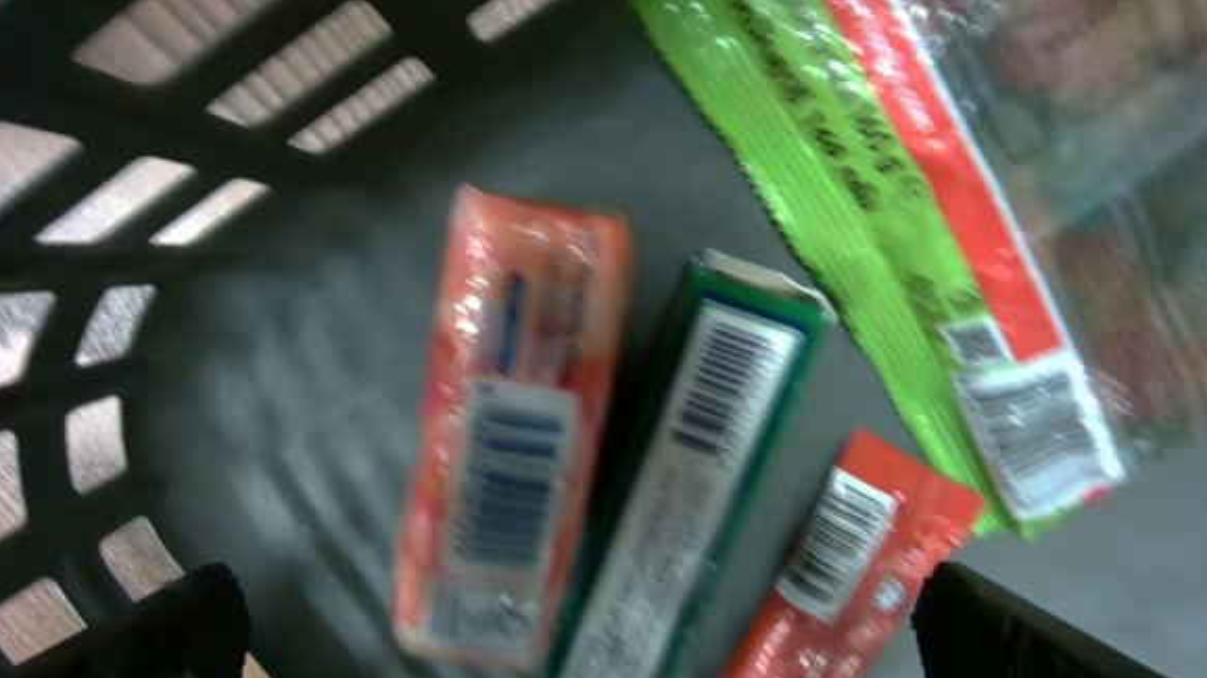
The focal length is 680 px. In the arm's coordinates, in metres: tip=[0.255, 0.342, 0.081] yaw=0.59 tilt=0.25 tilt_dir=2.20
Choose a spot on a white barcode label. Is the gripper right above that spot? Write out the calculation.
White barcode label: pixel (855, 514)
Where the gripper would land: (579, 563)
Gap right in the picture ≈ 0.062 m
Gap up in the picture ≈ -0.012 m, ignoring height (the point only appears above the landing spot because of the viewpoint)
Picture right, in the arm's axes = (cos(yaw), sin(yaw)) = (cos(0.59), sin(0.59)) = (0.831, 0.556)
Picture up, in the arm's axes = (-sin(yaw), cos(yaw)) = (-0.556, 0.831)
Move = gap right * picture right + gap up * picture up = 0.062 * (0.831, 0.556) + (-0.012) * (-0.556, 0.831) = (0.058, 0.025) m
Goal = tip + move = (0.255, 0.342) + (0.058, 0.025) = (0.313, 0.367) m
Distance to move = sqrt(0.058^2 + 0.025^2) = 0.063 m
Lined up (within 0.02 m)? 0.063 >= 0.02, so no
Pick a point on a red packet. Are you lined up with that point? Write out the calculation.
Red packet: pixel (896, 514)
Where the gripper would land: (579, 563)
Gap right in the picture ≈ 0.070 m
Gap up in the picture ≈ -0.012 m, ignoring height (the point only appears above the landing spot because of the viewpoint)
Picture right, in the arm's axes = (cos(yaw), sin(yaw)) = (cos(0.59), sin(0.59)) = (0.831, 0.556)
Picture up, in the arm's axes = (-sin(yaw), cos(yaw)) = (-0.556, 0.831)
Move = gap right * picture right + gap up * picture up = 0.070 * (0.831, 0.556) + (-0.012) * (-0.556, 0.831) = (0.065, 0.029) m
Goal = tip + move = (0.255, 0.342) + (0.065, 0.029) = (0.320, 0.371) m
Distance to move = sqrt(0.065^2 + 0.029^2) = 0.071 m
Lined up (within 0.02 m)? 0.071 >= 0.02, so no
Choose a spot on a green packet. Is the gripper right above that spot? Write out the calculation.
Green packet: pixel (746, 318)
Where the gripper would land: (579, 563)
Gap right in the picture ≈ 0.028 m
Gap up in the picture ≈ 0.036 m
Picture right, in the arm's axes = (cos(yaw), sin(yaw)) = (cos(0.59), sin(0.59)) = (0.831, 0.556)
Picture up, in the arm's axes = (-sin(yaw), cos(yaw)) = (-0.556, 0.831)
Move = gap right * picture right + gap up * picture up = 0.028 * (0.831, 0.556) + 0.036 * (-0.556, 0.831) = (0.003, 0.045) m
Goal = tip + move = (0.255, 0.342) + (0.003, 0.045) = (0.258, 0.387) m
Distance to move = sqrt(0.003^2 + 0.045^2) = 0.045 m
Lined up (within 0.02 m)? 0.045 >= 0.02, so no
